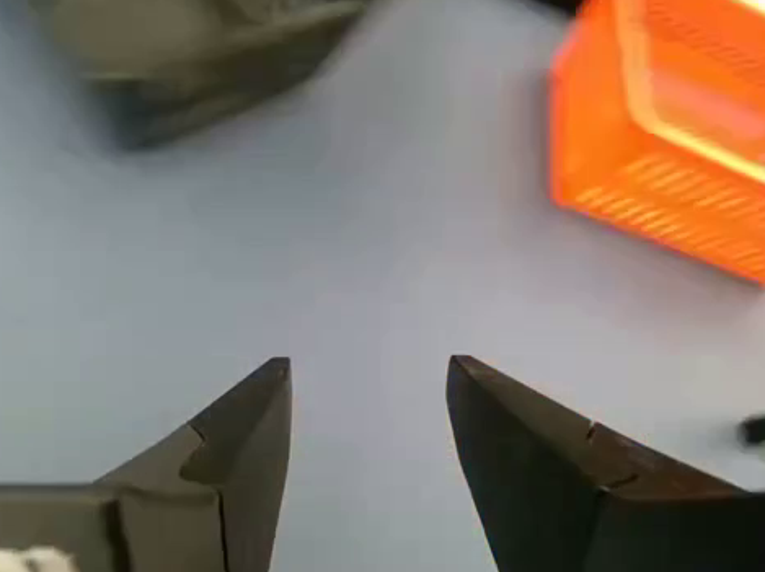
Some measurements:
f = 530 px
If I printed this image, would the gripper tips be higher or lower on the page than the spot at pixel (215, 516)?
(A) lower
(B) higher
B
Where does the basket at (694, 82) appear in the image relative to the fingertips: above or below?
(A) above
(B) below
A
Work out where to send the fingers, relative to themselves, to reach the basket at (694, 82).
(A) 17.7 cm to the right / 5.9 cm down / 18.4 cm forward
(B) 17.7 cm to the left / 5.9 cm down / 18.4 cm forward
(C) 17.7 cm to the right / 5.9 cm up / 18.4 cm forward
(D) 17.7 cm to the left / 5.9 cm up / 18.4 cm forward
C
